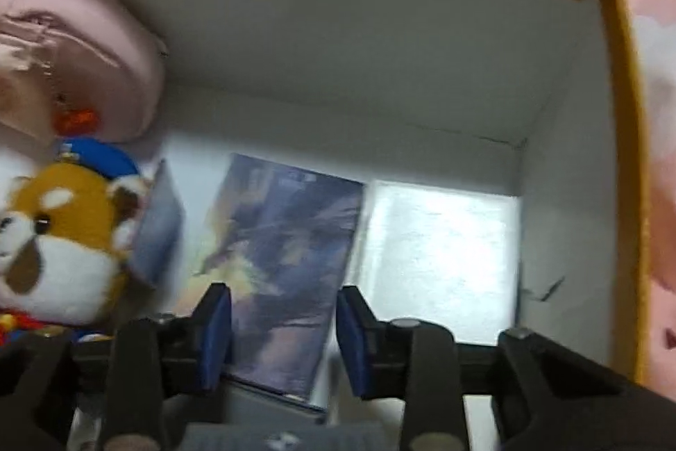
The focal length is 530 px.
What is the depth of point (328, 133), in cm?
24.1
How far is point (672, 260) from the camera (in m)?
0.18
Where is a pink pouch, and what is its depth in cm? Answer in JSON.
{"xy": [44, 53], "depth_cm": 19.5}
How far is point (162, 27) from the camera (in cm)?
21.9
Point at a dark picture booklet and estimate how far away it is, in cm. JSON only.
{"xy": [286, 255], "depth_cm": 19.7}
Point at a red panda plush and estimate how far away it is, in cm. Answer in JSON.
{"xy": [64, 242], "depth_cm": 17.0}
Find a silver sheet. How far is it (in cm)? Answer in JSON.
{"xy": [441, 255], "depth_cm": 18.6}
